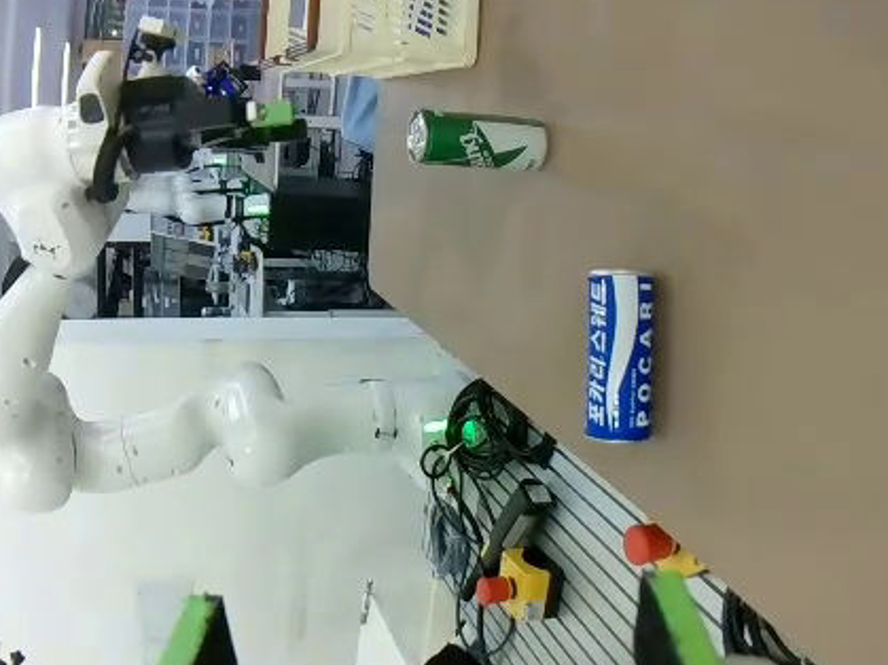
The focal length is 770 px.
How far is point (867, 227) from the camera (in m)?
0.375
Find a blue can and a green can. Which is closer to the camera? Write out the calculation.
Blue can: pixel (622, 297), depth ≈ 56.2 cm
Green can: pixel (444, 138), depth ≈ 71.0 cm
Compare the depths: 56.2 < 71.0
Closer: blue can
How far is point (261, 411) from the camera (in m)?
1.086
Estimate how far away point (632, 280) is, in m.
0.556
